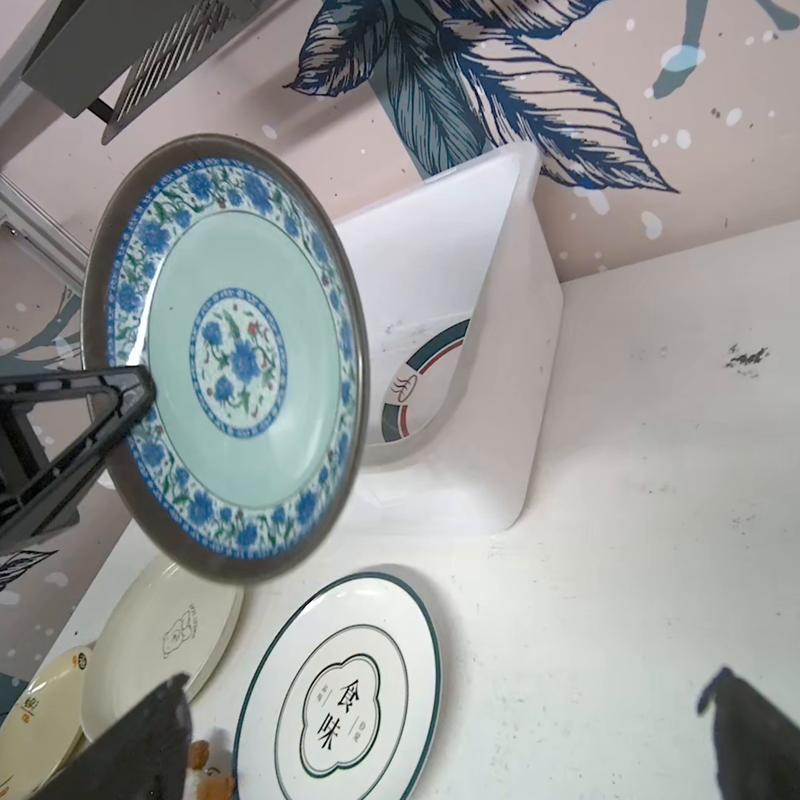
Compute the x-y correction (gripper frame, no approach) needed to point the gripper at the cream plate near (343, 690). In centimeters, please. 7.9cm left, 26.7cm down
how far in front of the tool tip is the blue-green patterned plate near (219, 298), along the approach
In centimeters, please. 14.6cm
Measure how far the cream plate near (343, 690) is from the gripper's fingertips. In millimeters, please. 343mm
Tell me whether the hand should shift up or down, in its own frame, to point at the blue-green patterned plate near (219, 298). up
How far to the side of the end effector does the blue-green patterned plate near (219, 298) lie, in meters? 0.092m left
